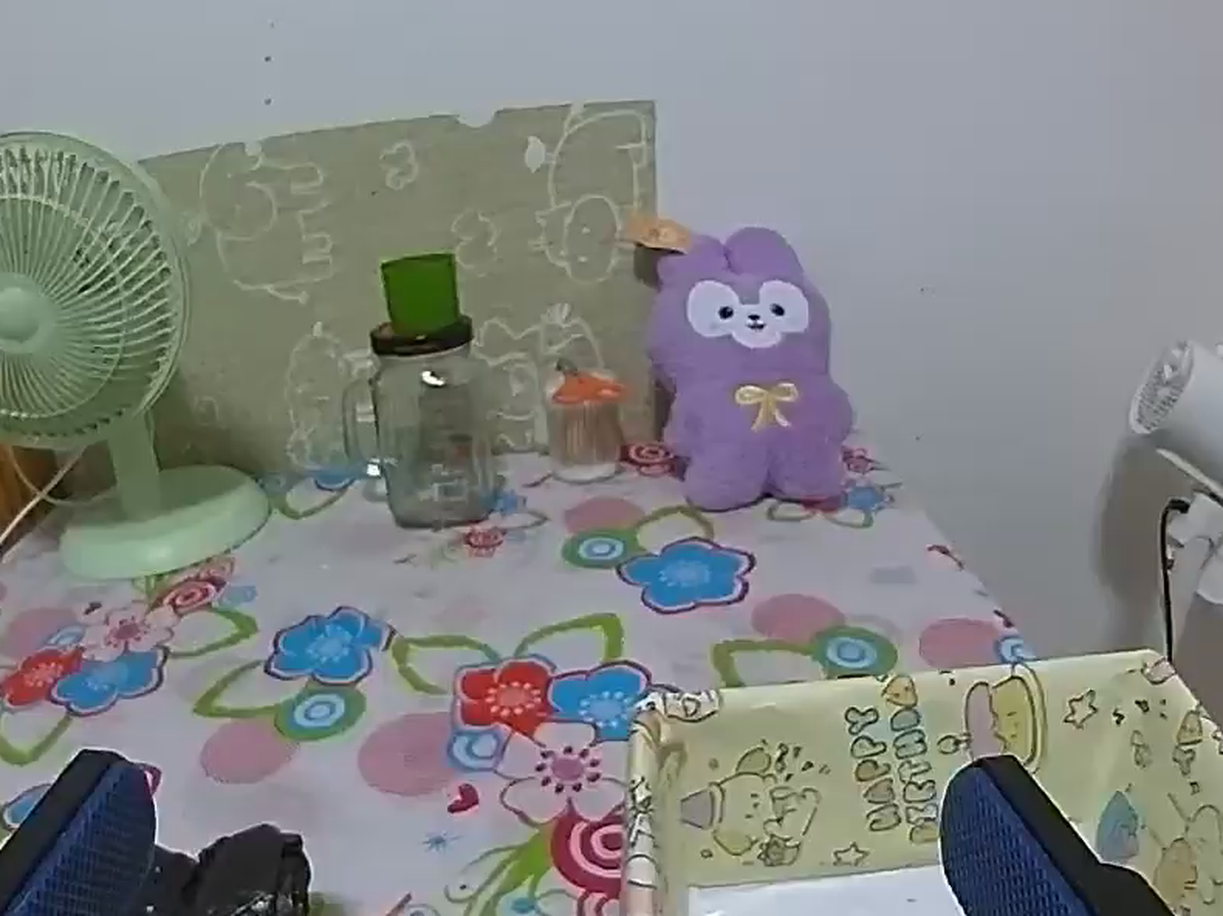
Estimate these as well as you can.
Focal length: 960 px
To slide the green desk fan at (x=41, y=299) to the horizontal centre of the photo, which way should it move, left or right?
Right

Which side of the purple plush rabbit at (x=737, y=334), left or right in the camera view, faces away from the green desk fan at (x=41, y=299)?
Right

